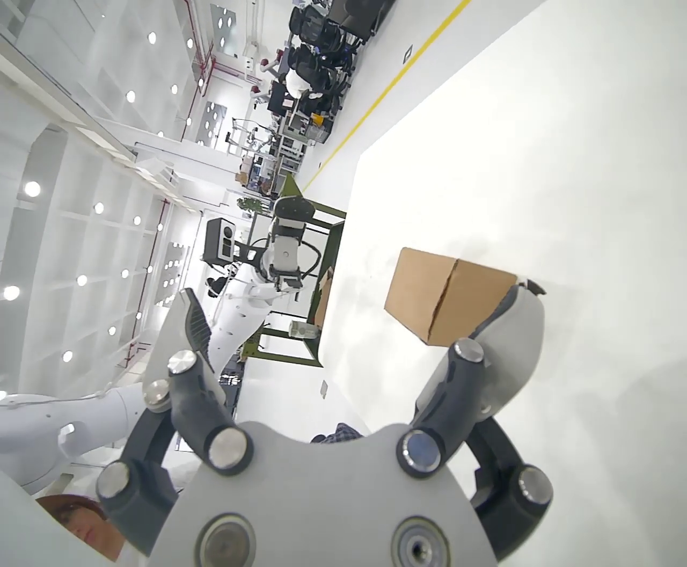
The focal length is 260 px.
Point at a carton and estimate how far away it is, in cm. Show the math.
Pixel: (447, 296)
Opposite edges: (437, 346), (460, 259)
Size in the image = √((460 - 437)² + (346 - 259)²) = 90 px
Physical size ≈ 8.0 cm
Distance = focal length · physical size / size in the image = 260 · 8.0 / 90 = 23.1 cm
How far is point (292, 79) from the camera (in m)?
2.965
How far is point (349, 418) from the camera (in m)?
1.643
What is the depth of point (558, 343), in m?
0.197
